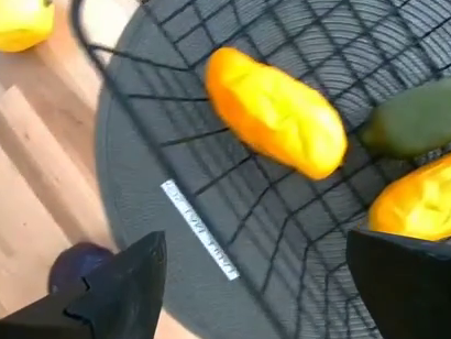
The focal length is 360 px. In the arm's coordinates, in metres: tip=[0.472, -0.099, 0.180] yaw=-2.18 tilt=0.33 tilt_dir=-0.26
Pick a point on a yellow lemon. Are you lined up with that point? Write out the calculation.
Yellow lemon: pixel (7, 11)
Spot straight below the gripper: (265, 196)
Error right in the image ≈ -0.185 m
Error up in the image ≈ 0.133 m
Image right, in the arm's axes = (cos(yaw), sin(yaw)) = (cos(-2.18), sin(-2.18)) = (-0.572, -0.820)
Image up, in the arm's axes = (-sin(yaw), cos(yaw)) = (0.820, -0.572)
Move = error right * image right + error up * image up = -0.185 * (-0.572, -0.820) + 0.133 * (0.820, -0.572) = (0.215, 0.076) m
Goal = tip + move = (0.472, -0.099) + (0.215, 0.076) = (0.687, -0.023) m
Distance to move = sqrt(0.215^2 + 0.076^2) = 0.228 m
Lined up (within 0.02 m)? 0.228 >= 0.02, so no
